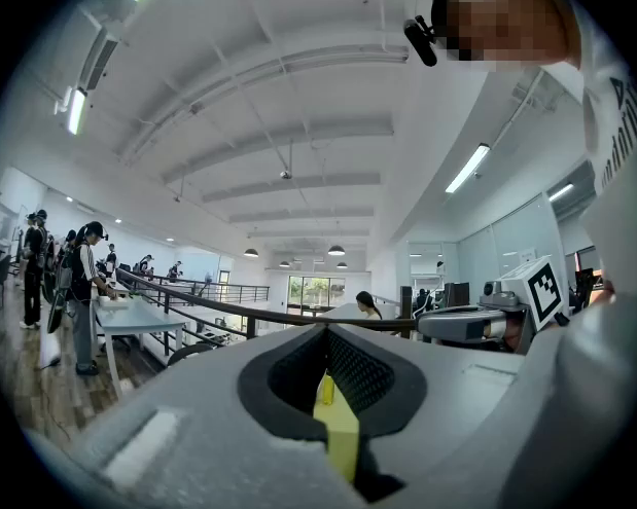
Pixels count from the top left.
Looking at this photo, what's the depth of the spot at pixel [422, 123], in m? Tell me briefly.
That's 1.05 m.
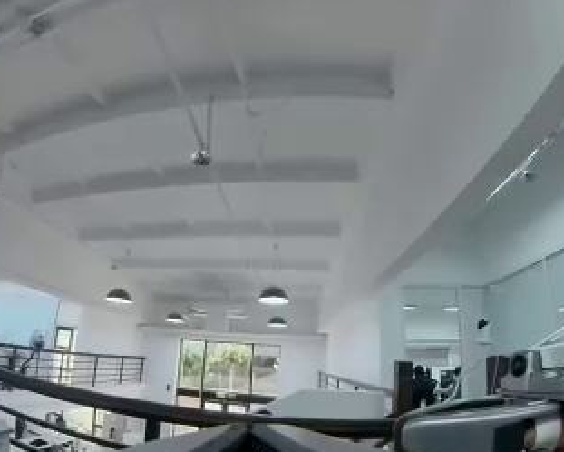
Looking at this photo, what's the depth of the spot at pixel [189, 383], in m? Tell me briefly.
That's 6.29 m.
